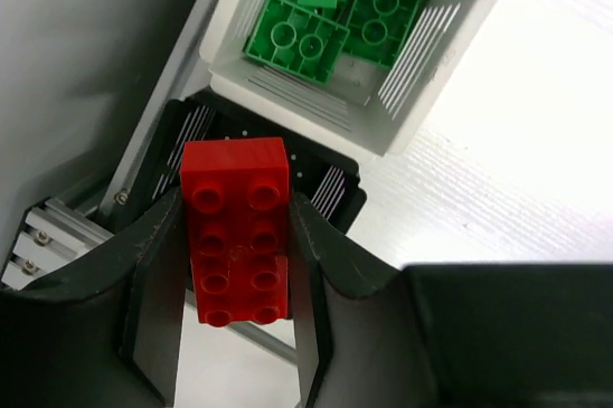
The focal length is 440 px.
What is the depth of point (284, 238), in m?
0.14
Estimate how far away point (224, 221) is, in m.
0.14
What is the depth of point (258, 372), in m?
0.32
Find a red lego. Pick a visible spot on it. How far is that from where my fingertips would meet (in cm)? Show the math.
Where the fingertips would meet: pixel (239, 200), depth ≈ 14.9 cm
Red lego: pixel (234, 179), depth ≈ 13.0 cm
Ahead = object depth − fingertip depth = 13.0 − 14.9 = -1.9 cm
Right of the fingertips ≈ -0.1 cm
Down from the fingertips ≈ -0.9 cm
Straight-line distance = √(ahead² + right² + down²) = √((-1.9)² + (-0.1)² + (-0.9)²) = 2.1 cm
